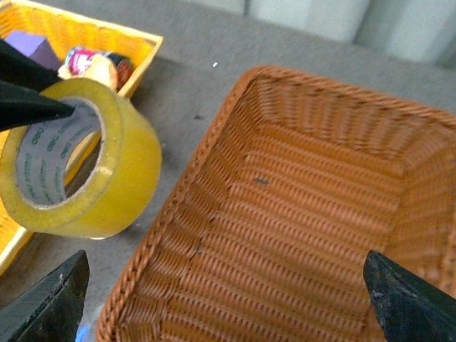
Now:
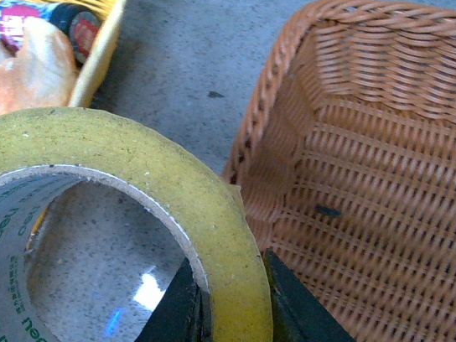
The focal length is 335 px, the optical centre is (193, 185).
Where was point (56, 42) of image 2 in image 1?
[111, 69]
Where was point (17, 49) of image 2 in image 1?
[79, 73]
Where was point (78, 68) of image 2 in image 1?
[118, 86]
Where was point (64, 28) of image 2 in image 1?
[115, 63]
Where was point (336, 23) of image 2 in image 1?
[269, 77]
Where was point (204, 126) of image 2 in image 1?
[190, 134]
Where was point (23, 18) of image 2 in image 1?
[88, 57]
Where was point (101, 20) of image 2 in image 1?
[134, 66]
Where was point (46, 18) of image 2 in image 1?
[105, 57]
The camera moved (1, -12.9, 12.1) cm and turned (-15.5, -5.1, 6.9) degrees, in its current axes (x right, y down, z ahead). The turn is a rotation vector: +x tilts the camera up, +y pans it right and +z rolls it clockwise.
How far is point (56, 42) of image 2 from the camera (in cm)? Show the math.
In image 1: (111, 69)
Lens distortion: small
Without the rotation = (111, 69) rotated by (15.5, 5.1, -6.9) degrees = (112, -31)
Parallax in y = -31 - 42 = -73 px
Pixels from centre = -31 - 185 = -216 px
Depth = (focal length · move down - pixels from centre · move ahead) / parallax = (335 · (-12.9) - (-216) · 12.1) / (-73) = (-4321.5 - (-2613.6)) / (-73) = -1707.9 / (-73) = 23.4 cm
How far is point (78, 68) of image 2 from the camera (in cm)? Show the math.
In image 1: (118, 86)
Lens distortion: small
Without the rotation = (118, 86) rotated by (15.5, 5.1, -6.9) degrees = (123, -11)
Parallax in y = -11 - 68 = -79 px
Pixels from centre = -11 - 185 = -196 px
Depth = (focal length · move down - pixels from centre · move ahead) / parallax = (335 · (-12.9) - (-196) · 12.1) / (-79) = (-4321.5 - (-2371.6)) / (-79) = -1949.9 / (-79) = 24.7 cm
